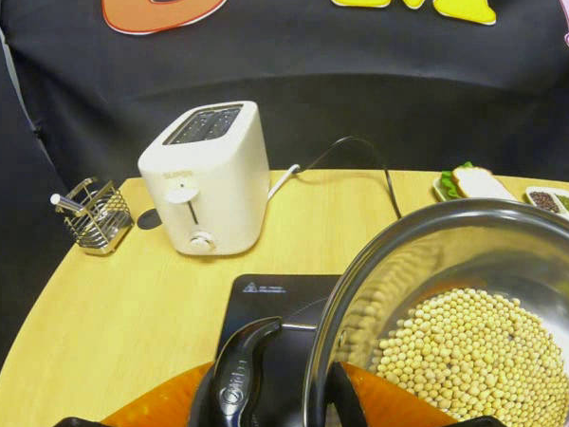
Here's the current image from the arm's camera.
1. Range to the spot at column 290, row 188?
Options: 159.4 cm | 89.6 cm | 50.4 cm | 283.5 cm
50.4 cm
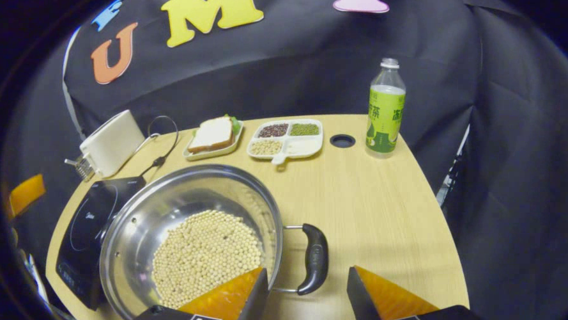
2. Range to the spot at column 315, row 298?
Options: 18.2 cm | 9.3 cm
18.2 cm
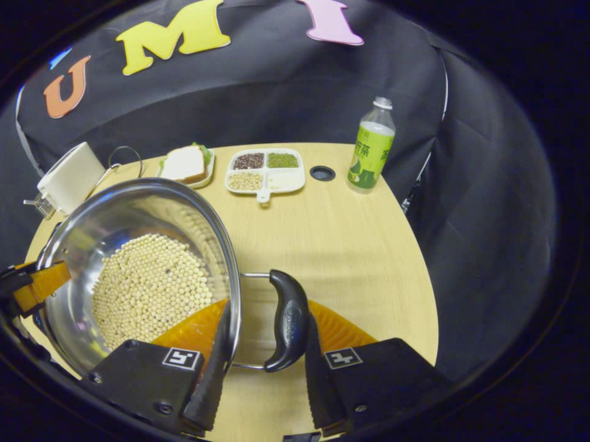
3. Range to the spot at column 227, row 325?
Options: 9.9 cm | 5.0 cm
9.9 cm
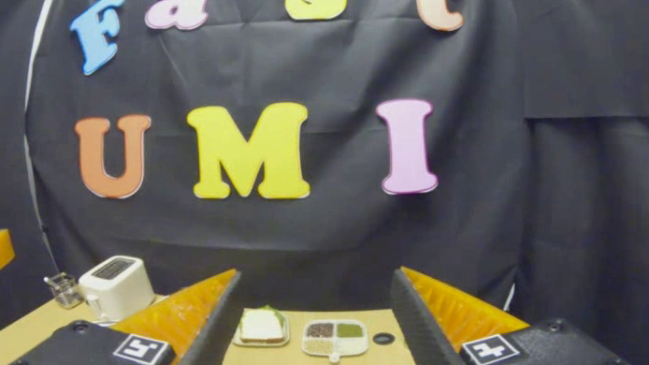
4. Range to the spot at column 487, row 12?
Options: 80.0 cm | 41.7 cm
80.0 cm
